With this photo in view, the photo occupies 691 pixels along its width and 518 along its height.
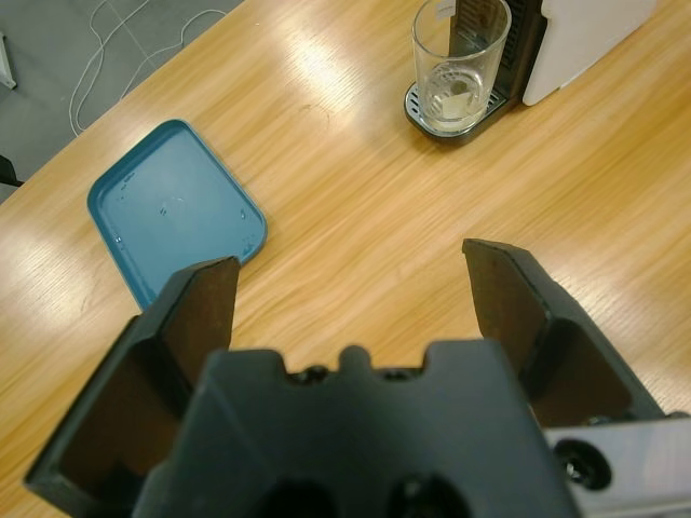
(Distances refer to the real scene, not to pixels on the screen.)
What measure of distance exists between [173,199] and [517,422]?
0.441 m

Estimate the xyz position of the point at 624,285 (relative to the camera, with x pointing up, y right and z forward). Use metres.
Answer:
(-0.005, 0.229, 0.268)

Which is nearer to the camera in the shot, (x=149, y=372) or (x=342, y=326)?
(x=149, y=372)

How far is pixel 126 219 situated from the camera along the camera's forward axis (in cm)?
40.0

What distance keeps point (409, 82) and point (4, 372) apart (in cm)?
60.6

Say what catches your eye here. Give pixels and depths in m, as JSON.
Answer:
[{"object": "dark drip plate", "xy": [447, 137], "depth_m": 0.310}]

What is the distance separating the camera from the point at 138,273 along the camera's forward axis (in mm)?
376

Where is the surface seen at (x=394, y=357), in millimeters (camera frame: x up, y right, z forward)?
(-71, 38, 294)

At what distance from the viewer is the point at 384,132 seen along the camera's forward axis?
35.6cm

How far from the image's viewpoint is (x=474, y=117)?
11.82 inches

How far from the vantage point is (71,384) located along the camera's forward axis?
358 millimetres

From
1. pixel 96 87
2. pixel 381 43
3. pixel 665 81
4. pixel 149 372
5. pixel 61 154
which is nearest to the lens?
pixel 149 372

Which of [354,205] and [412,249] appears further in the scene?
[354,205]

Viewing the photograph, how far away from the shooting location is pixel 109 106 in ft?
5.255

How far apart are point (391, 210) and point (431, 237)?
50 millimetres

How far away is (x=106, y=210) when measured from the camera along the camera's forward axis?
0.411 metres

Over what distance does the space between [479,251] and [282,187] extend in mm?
299

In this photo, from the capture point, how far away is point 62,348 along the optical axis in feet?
1.230
